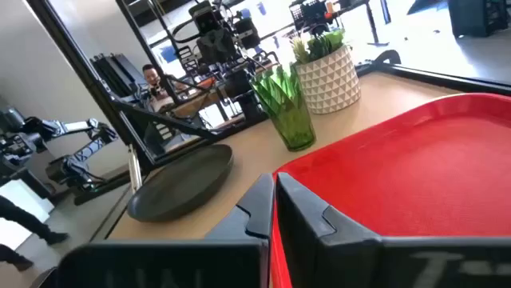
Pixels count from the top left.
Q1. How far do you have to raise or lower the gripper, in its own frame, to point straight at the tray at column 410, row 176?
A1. Down 3.7 in.

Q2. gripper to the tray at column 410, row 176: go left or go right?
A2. Right.

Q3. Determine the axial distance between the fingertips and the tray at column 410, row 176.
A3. About 7.4 in.

